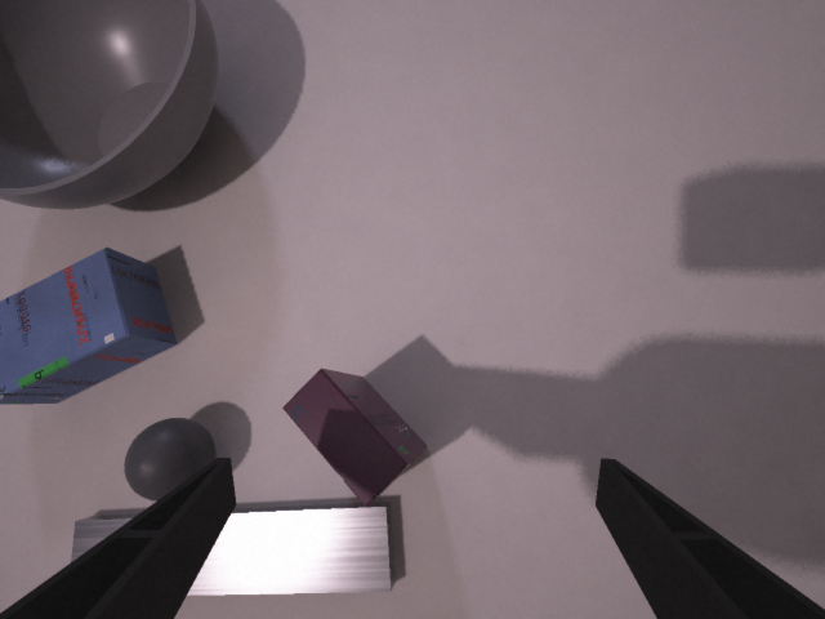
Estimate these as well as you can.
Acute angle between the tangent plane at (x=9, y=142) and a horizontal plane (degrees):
55°
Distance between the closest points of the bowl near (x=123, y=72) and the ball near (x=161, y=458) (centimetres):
10cm
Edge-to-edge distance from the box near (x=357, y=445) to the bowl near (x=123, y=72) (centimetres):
12cm
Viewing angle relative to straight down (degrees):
15°
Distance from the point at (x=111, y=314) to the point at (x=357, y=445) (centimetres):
12cm
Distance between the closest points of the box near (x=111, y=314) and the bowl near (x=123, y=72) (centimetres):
2cm
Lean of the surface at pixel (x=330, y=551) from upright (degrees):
90°
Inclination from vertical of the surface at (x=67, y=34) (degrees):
39°
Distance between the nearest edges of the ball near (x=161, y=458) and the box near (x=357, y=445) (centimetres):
5cm
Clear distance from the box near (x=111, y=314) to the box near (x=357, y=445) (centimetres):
8cm
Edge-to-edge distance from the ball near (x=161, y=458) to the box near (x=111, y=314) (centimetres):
4cm
